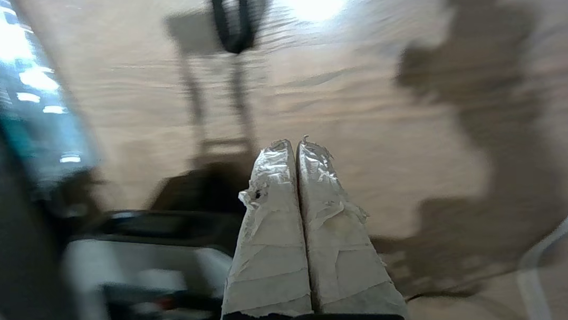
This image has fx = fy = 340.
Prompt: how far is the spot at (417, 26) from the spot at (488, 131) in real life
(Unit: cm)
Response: 20.0 cm.

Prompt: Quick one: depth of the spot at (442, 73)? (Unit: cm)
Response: 52.2 cm.

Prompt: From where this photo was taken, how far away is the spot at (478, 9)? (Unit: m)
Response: 0.476 m.

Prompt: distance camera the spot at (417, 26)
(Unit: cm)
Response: 50.1 cm.

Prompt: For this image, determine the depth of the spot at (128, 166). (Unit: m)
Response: 0.743 m.

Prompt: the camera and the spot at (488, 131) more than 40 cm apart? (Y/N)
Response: Y.

